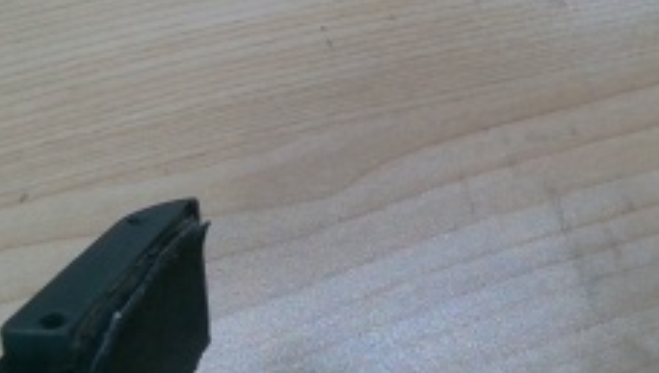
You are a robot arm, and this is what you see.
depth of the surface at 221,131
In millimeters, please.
164 millimeters or so.

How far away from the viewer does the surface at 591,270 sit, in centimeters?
13.4 centimeters or so.

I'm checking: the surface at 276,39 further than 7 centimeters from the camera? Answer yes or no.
yes

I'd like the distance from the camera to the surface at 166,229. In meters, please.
About 0.087 meters from the camera.

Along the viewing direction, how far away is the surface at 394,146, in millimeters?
Looks like 155 millimeters.

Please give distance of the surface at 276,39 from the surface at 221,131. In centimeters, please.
It's about 3.2 centimeters.

